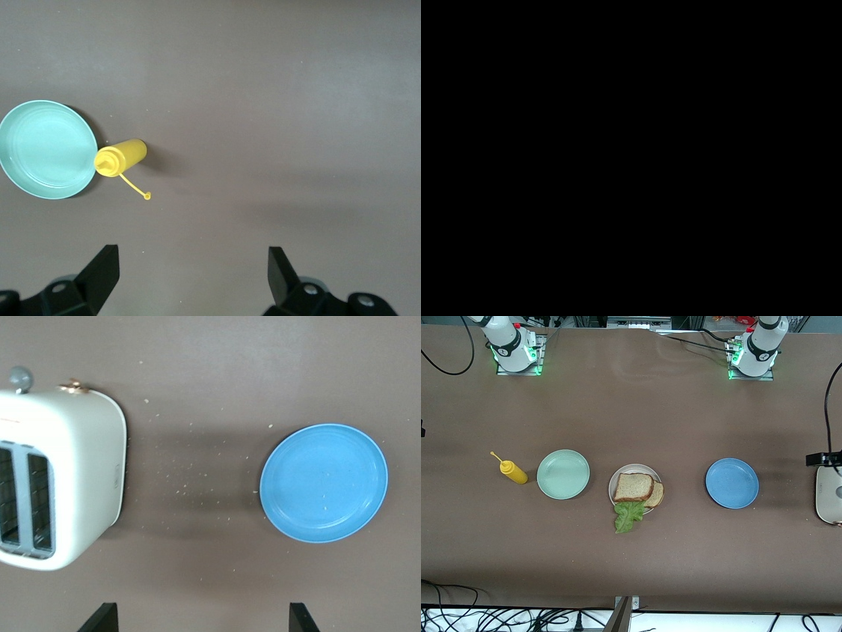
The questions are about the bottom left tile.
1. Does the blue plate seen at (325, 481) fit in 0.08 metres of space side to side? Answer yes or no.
no
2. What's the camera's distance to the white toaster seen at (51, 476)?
33.0 centimetres
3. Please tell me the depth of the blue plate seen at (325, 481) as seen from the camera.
47.3 centimetres
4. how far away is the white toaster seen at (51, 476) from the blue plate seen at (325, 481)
39.1 centimetres
